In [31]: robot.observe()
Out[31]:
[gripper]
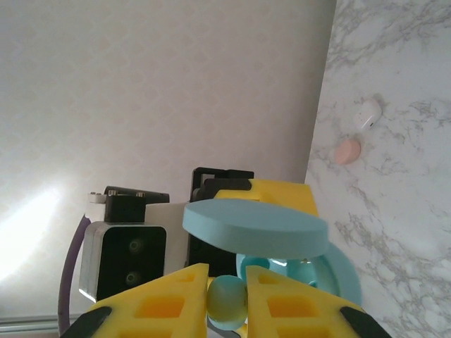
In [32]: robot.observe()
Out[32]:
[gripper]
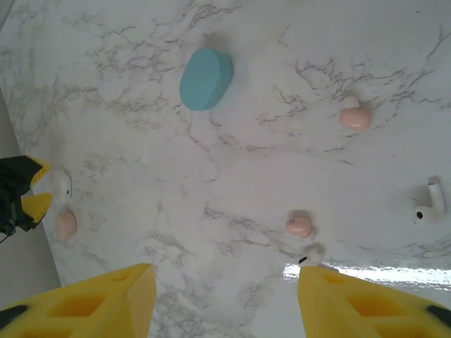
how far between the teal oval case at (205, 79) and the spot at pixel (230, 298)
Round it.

It comes to 25 cm.

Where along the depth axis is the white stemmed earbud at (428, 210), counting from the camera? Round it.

Depth: 18 cm.

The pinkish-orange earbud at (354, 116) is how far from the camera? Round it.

The camera is 19 cm from the pinkish-orange earbud at (354, 116).

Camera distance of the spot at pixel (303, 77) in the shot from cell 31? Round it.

I'd estimate 74 cm.

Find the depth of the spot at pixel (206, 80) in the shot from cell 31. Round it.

I'd estimate 69 cm.

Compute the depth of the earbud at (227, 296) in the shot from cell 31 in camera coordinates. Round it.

Approximately 8 cm.

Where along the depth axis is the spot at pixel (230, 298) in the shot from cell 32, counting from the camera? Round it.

About 32 cm.

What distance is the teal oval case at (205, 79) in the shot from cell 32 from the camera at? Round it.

About 25 cm.

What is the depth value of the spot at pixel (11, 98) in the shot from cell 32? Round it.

Maybe 62 cm.

